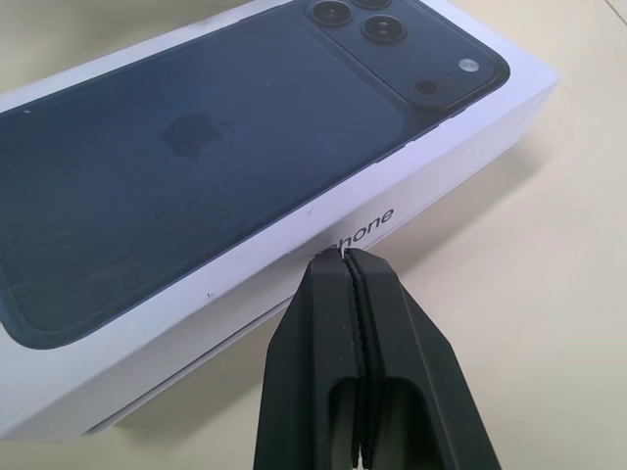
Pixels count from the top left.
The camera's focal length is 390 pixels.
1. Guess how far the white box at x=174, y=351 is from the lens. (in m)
about 0.088 m
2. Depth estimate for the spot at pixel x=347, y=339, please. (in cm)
about 6.4 cm
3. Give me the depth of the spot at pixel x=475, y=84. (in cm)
about 11.6 cm
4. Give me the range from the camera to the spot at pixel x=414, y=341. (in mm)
about 64 mm
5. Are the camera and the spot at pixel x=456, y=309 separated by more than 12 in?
no
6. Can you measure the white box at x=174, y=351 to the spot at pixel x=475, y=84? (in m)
about 0.112 m
